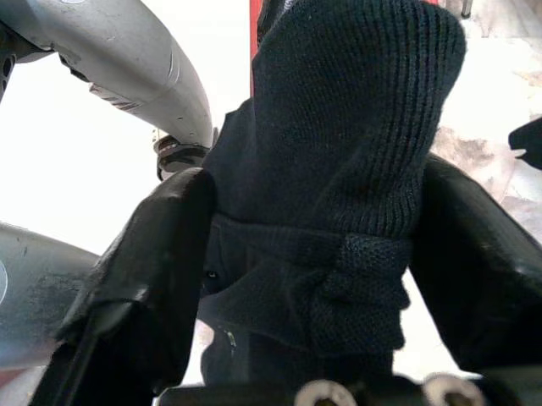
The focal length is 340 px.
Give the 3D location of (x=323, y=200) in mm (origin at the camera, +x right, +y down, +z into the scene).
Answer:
(12, 0, 74)

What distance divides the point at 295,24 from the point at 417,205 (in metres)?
0.05

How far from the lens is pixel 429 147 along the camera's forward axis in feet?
0.22

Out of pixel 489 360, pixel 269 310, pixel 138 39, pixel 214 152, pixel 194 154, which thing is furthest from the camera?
pixel 194 154

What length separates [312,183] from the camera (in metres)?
0.08

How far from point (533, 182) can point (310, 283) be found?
110.0cm

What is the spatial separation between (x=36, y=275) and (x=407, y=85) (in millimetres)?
251

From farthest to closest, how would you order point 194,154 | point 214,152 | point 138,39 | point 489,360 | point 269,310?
1. point 194,154
2. point 138,39
3. point 214,152
4. point 269,310
5. point 489,360

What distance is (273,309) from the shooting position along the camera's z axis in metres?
0.08

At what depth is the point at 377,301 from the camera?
68 mm

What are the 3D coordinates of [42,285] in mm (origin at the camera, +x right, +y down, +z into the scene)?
(-150, 56, 227)

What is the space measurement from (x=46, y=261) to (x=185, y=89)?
0.20 metres

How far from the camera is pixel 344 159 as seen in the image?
0.234 ft

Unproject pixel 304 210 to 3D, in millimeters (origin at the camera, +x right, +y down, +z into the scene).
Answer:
(8, 2, 80)

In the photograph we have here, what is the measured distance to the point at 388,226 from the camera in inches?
2.77

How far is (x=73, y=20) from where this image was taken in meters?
0.24

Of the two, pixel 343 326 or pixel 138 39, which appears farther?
pixel 138 39

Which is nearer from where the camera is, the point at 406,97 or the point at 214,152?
the point at 406,97

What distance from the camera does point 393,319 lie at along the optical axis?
0.07 metres

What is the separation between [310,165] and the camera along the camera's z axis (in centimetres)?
7.9

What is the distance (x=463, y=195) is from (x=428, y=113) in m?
0.02

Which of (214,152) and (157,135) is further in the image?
(157,135)

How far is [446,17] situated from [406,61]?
0.01 metres
